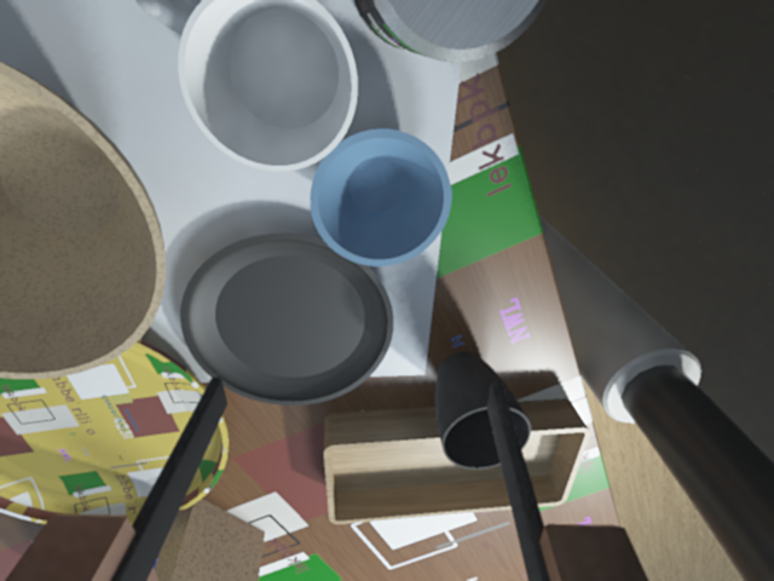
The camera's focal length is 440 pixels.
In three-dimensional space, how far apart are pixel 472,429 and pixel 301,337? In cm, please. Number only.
16.2
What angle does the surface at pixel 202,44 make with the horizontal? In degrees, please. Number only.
86
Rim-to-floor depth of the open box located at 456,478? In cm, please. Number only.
3.2
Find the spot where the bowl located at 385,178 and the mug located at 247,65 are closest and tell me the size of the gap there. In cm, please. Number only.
0.6
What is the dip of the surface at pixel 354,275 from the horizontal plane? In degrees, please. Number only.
27
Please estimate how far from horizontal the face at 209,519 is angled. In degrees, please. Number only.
90
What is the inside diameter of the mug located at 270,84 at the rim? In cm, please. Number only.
7.3
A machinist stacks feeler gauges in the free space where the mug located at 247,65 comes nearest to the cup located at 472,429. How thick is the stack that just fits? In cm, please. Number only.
19.7
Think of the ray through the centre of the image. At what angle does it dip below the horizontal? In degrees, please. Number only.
59
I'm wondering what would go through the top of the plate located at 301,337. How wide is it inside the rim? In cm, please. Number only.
14.8
